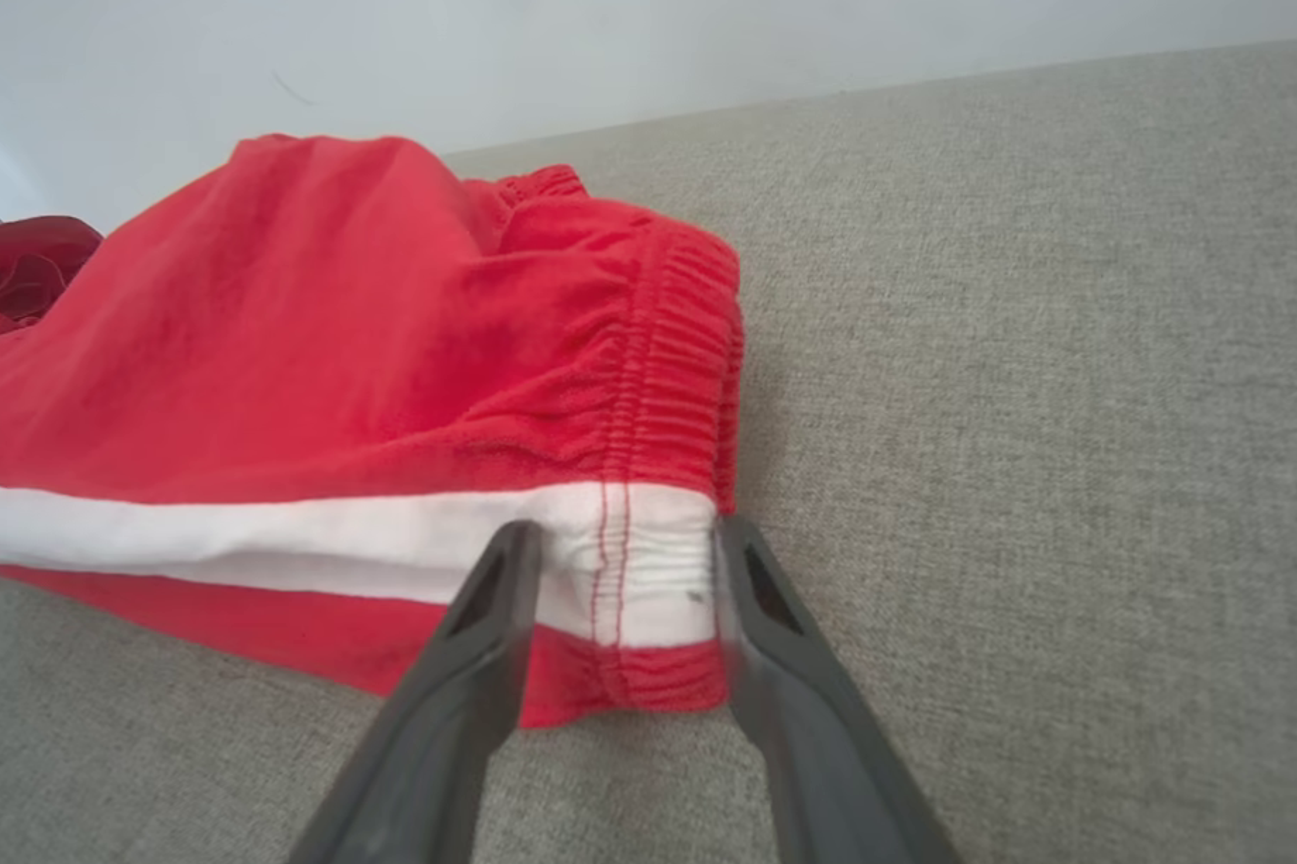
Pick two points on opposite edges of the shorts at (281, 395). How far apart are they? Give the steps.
Real size ≈ 13.1 cm
Opposite edges: (225, 650), (339, 140)
Size in the image = √((339 - 225)² + (650 - 140)²) = 523 px
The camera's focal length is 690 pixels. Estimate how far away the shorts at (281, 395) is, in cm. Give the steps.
Depth = focal length · real size / size in the image = 690 · 13.1 / 523 = 17.3 cm
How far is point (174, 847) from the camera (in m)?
0.138
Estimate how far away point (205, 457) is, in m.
0.155
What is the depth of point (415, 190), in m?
0.162
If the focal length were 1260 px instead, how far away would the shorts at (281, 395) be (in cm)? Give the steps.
Depth = focal length · real size / size in the image = 1260 · 13.1 / 523 = 31.6 cm
